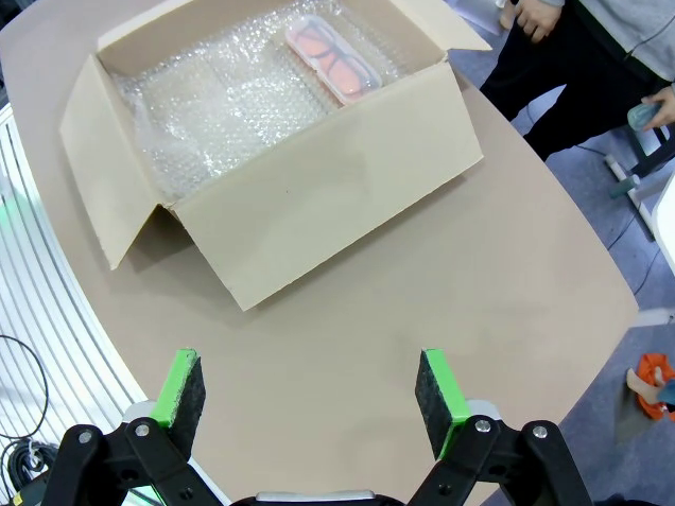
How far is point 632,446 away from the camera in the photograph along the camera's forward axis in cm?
126.4

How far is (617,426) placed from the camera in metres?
1.279

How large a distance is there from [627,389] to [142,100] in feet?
6.565

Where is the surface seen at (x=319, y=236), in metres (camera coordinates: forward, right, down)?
(0.394, -0.018, -0.017)

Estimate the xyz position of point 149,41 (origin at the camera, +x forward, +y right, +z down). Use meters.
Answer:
(0.405, -0.245, -0.277)

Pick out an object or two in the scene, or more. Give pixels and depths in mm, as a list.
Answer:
- case (332, 58): 462 mm
- box (317, 202): 383 mm

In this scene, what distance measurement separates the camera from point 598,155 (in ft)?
5.092

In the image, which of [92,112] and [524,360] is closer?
[92,112]

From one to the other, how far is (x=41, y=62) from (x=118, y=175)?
413 mm

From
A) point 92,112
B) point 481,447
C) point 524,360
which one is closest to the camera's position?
point 481,447

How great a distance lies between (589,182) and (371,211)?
1.611 meters

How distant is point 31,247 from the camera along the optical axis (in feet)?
1.787

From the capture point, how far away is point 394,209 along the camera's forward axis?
41.8 centimetres

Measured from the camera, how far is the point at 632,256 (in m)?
1.454

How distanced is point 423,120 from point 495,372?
308mm

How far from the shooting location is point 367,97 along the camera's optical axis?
379 millimetres

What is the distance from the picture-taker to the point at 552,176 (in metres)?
0.490

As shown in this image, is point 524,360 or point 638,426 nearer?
point 524,360
